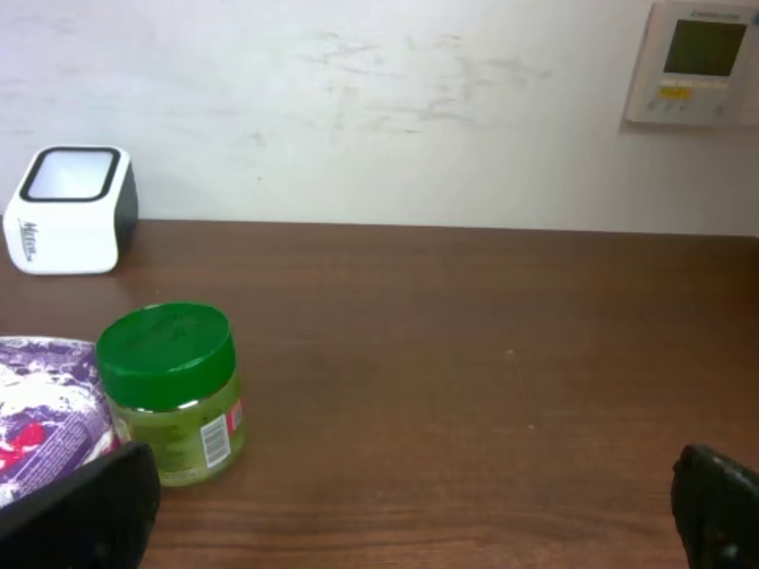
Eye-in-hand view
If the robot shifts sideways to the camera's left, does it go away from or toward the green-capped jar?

Toward

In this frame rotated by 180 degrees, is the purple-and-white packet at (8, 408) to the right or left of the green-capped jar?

Right

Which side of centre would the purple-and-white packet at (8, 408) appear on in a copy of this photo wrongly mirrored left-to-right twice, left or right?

Left

